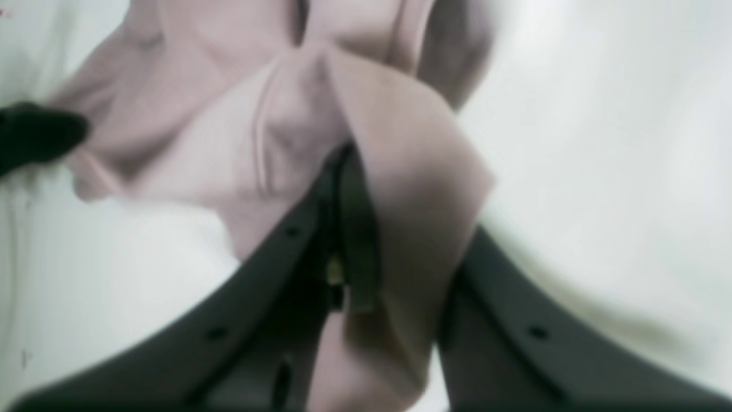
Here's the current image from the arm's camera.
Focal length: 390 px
Camera-to-spot at pixel column 489, row 348 range?
A) 0.035m
B) 0.066m
C) 0.018m
Answer: B
Please determine how far apart the spot at pixel column 289, row 254 and the spot at pixel column 447, row 268 are.
A) 0.166m
B) 0.077m
C) 0.017m
D) 0.036m
Answer: D
Please tell me the depth of the spot at pixel column 447, row 268 as seen from the camera.
A) 0.089m
B) 0.047m
Answer: A
How far from the spot at pixel column 227, row 378 is the spot at pixel column 272, row 255?
A) 0.016m
B) 0.055m
C) 0.030m
D) 0.102m
Answer: C
dist the spot at pixel column 489, row 348 to the spot at pixel column 51, row 301?
A) 0.958m
B) 0.349m
C) 1.589m
D) 0.578m
Answer: B
what's the gap in depth from the spot at pixel column 189, row 376 to the spot at pixel column 289, row 254
A) 0.029m
B) 0.014m
Answer: A
Which one is more in the foreground, the spot at pixel column 272, row 255 or the spot at pixel column 51, row 301?
A) the spot at pixel column 51, row 301
B) the spot at pixel column 272, row 255
Answer: B
